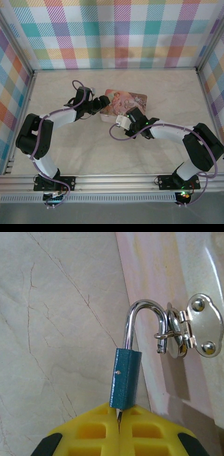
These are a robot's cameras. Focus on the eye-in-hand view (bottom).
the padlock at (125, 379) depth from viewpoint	7.7 centimeters
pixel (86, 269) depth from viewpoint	13.5 centimeters
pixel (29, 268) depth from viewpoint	12.5 centimeters
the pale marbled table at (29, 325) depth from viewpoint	12.3 centimeters
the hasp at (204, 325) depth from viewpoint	5.4 centimeters
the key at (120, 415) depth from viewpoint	7.9 centimeters
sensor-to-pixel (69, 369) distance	12.6 centimeters
